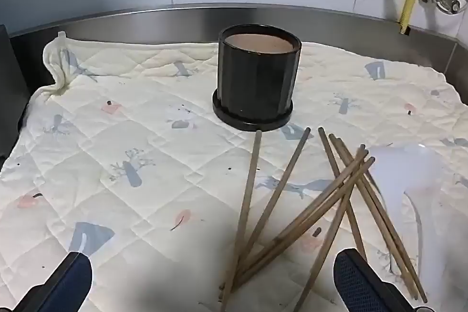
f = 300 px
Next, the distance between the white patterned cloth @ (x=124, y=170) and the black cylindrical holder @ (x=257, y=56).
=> As the crow flies, the white patterned cloth @ (x=124, y=170) to the black cylindrical holder @ (x=257, y=56) is 19.8 cm.
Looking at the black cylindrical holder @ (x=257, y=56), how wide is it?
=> The black cylindrical holder @ (x=257, y=56) measures 9.5 cm across.
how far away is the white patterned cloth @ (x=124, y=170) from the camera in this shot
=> The camera sees the white patterned cloth @ (x=124, y=170) at a depth of 33.0 cm.
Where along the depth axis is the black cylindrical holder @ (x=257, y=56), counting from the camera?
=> The black cylindrical holder @ (x=257, y=56) appears at a camera distance of 30.5 cm.
